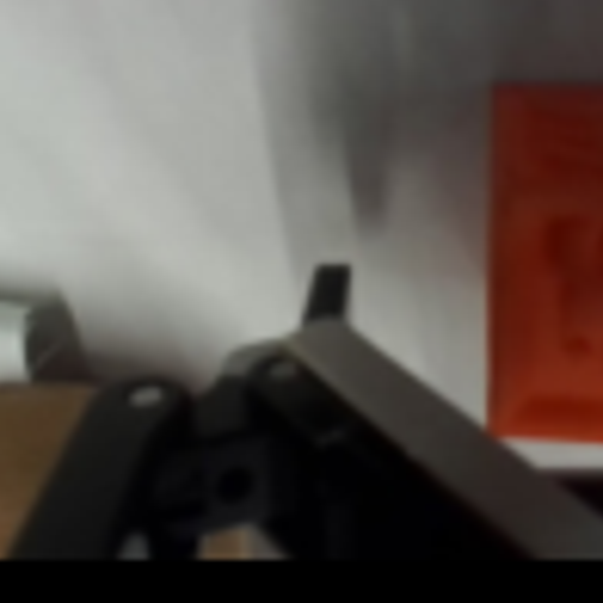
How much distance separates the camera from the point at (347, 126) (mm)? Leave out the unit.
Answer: 164
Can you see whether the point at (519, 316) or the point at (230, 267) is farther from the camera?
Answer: point at (230, 267)
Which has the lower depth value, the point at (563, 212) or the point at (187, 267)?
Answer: point at (563, 212)
